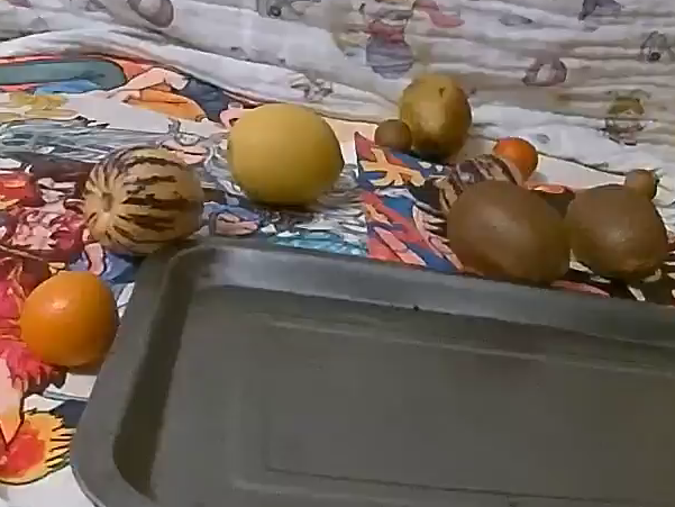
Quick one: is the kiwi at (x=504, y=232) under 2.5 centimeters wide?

No.

